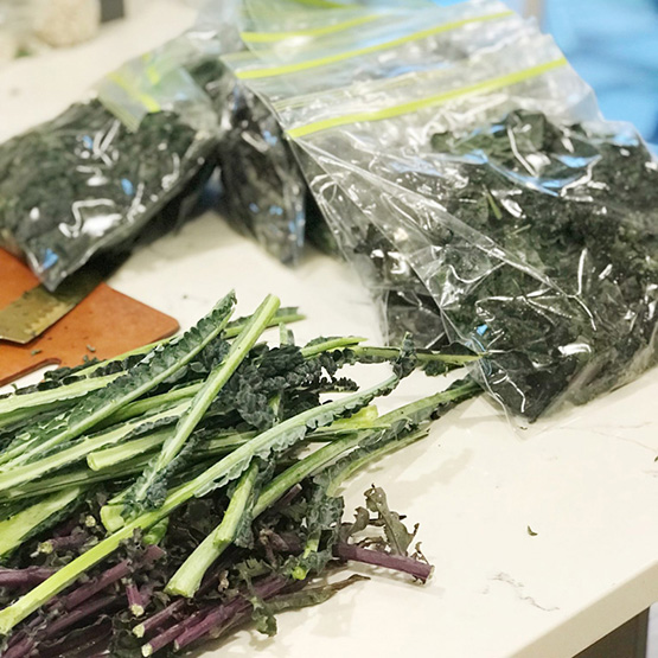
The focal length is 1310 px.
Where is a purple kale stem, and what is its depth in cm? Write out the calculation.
Position in the image: (230, 611)
Edges: (176, 645), (283, 577)
Apparent size = sqrt((283 - 176)^2 + (645 - 577)^2) = 127 px
Real size: about 8.2 cm
Distance from the camera = focal length * real size / apparent size = 1310 * 8.2 / 127 = 84.6 cm
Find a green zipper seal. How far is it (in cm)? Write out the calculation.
Position in the image: (428, 102)
Edges: (288, 135), (566, 64)
Apparent size = sqrt((566 - 288)^2 + (135 - 64)^2) = 287 px
Real size: about 26.5 cm
Distance from the camera = focal length * real size / apparent size = 1310 * 26.5 / 287 = 121.0 cm
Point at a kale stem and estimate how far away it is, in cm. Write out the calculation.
Position in the image: (206, 395)
Edges: (135, 499), (275, 298)
Apparent size = sqrt((275 - 135)^2 + (499 - 298)^2) = 245 px
Real size: about 16.7 cm
Distance from the camera = focal length * real size / apparent size = 1310 * 16.7 / 245 = 89.3 cm
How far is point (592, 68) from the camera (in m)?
1.49
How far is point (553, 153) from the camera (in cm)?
115.6
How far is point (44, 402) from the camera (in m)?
0.92
